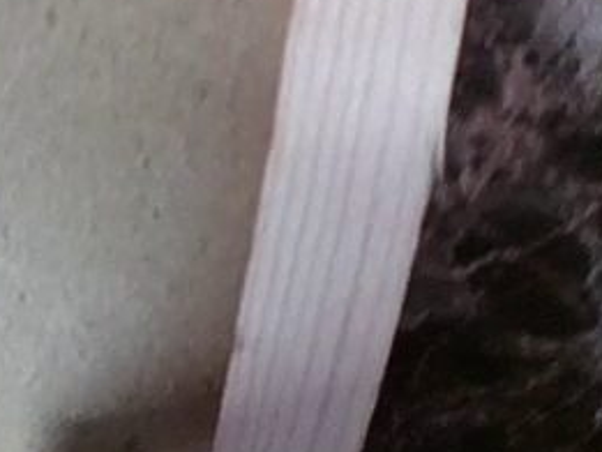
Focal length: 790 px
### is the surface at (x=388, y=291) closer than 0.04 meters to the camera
no

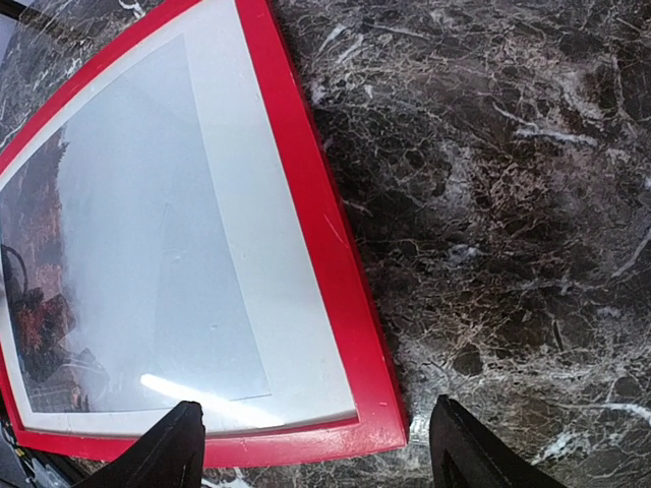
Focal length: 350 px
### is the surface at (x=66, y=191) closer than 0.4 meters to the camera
yes

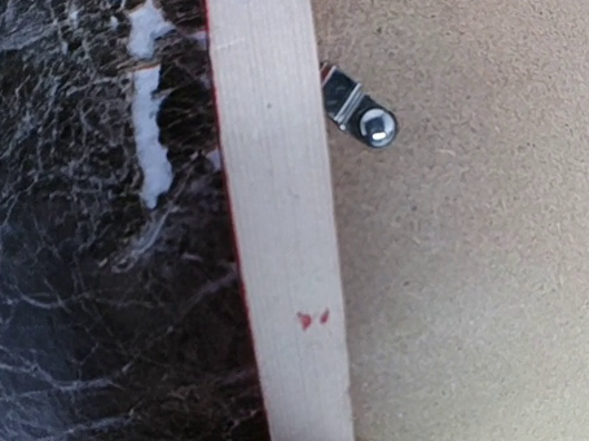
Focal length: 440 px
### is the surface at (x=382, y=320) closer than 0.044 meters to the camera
no

